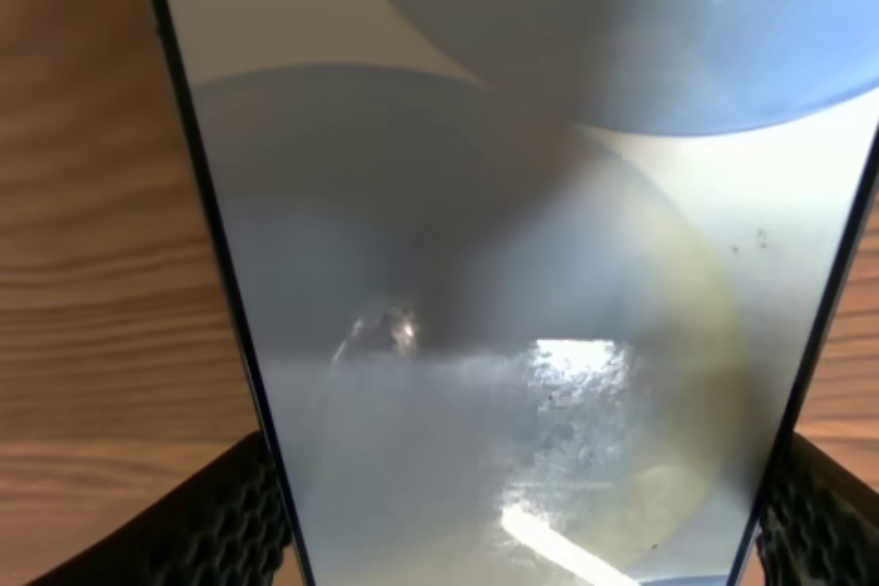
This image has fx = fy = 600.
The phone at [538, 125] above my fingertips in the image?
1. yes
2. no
1
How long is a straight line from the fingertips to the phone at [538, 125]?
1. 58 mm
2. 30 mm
1
